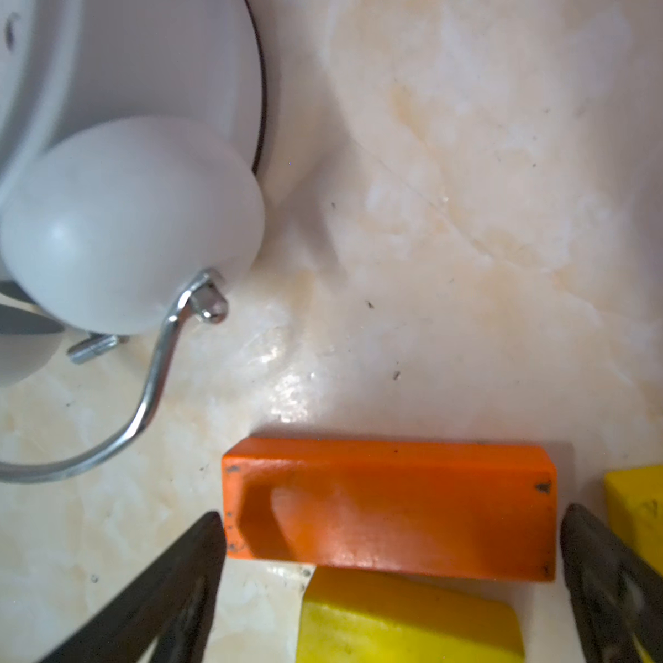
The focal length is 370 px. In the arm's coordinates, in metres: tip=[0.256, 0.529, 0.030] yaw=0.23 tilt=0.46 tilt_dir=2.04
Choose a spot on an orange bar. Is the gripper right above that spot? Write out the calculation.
Orange bar: pixel (403, 507)
Spot straight below the gripper: (388, 529)
Offset right in the picture ≈ 0.004 m
Offset up in the picture ≈ 0.006 m
Picture right, in the arm's axes = (cos(yaw), sin(yaw)) = (cos(0.23), sin(0.23)) = (0.974, 0.228)
Picture up, in the arm's axes = (-sin(yaw), cos(yaw)) = (-0.228, 0.974)
Move = offset right · picture right + offset up · picture up = 0.004 · (0.974, 0.228) + 0.006 · (-0.228, 0.974) = (0.003, 0.007) m
Target = tip + move = (0.256, 0.529) + (0.003, 0.007) = (0.259, 0.536) m
Length of the move = √(0.003² + 0.007²) = 0.008 m
Lined up (within 0.02 m)? 0.008 < 0.02, so yes
